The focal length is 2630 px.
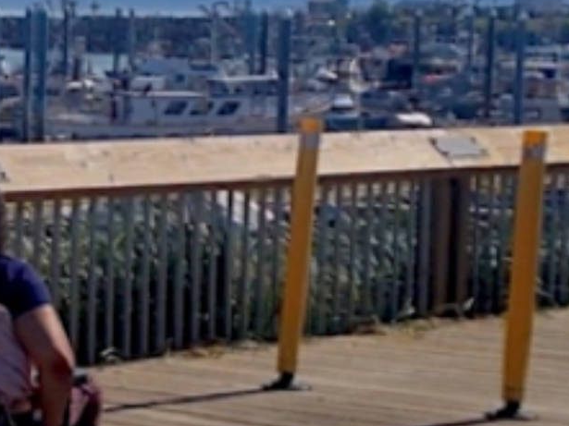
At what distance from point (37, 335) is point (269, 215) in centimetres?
594

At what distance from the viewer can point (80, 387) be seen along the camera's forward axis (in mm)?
7828

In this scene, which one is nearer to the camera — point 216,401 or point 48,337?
point 48,337

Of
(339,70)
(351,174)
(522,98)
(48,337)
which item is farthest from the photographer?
(339,70)

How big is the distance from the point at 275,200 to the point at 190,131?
42273mm

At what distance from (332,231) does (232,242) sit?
0.77 metres

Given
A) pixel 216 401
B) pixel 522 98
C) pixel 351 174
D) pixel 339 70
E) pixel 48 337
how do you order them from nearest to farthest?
1. pixel 48 337
2. pixel 216 401
3. pixel 351 174
4. pixel 522 98
5. pixel 339 70

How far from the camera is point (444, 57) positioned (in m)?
72.5

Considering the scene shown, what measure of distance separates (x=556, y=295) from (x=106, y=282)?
3.53m

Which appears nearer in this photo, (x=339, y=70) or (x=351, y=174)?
(x=351, y=174)

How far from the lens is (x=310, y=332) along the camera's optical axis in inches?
526

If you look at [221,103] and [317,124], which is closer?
[317,124]

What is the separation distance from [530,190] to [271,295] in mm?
2179

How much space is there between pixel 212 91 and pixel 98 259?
46.6m

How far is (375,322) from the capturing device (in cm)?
1375

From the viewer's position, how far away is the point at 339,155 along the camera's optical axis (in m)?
13.4

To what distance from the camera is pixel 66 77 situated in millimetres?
63337

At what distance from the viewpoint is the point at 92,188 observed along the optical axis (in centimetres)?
1207

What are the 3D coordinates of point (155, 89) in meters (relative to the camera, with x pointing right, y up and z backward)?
(-3.07, 2.96, -62.74)

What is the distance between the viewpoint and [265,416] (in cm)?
1090

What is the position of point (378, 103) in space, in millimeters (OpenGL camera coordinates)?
(2221, 2594, -62121)

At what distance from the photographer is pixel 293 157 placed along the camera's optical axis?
13.2 m

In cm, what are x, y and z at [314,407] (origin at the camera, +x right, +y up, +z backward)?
(13, -83, -1115)
